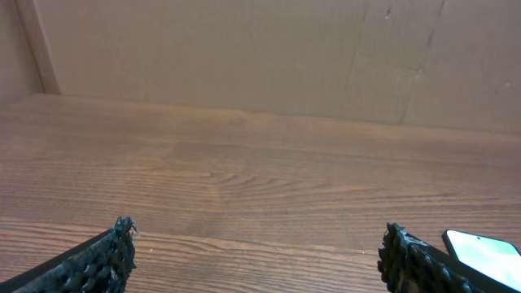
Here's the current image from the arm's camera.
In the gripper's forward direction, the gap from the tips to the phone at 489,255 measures 6 in.
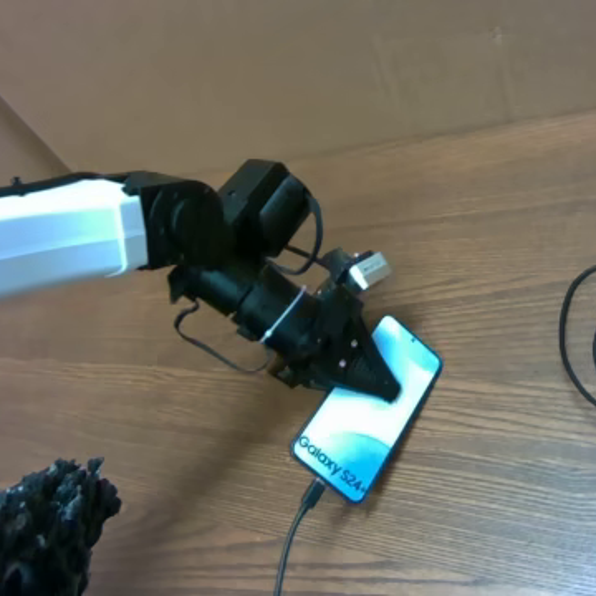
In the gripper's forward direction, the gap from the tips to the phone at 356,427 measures 12 in.
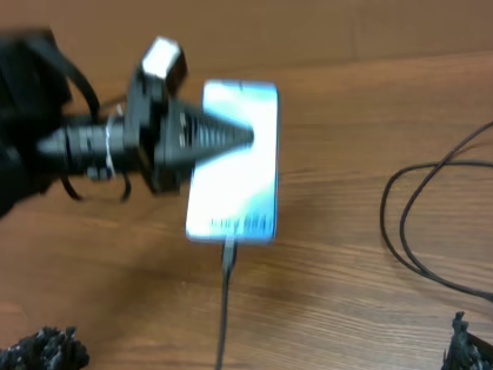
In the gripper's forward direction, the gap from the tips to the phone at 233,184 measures 9 in.
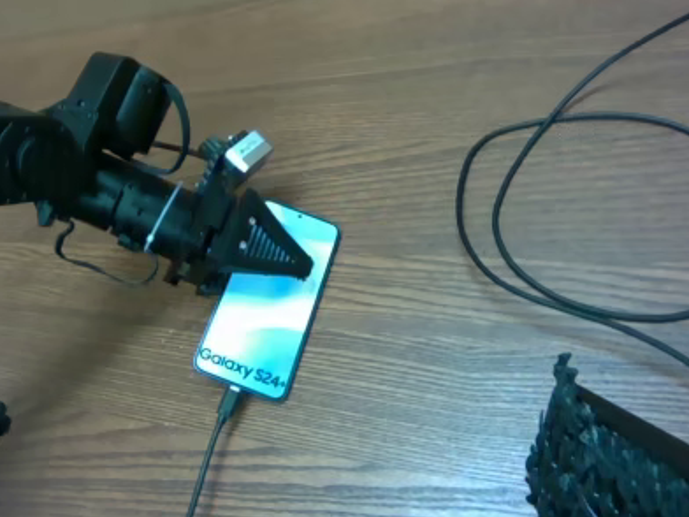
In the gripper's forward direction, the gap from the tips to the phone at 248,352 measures 12 in.
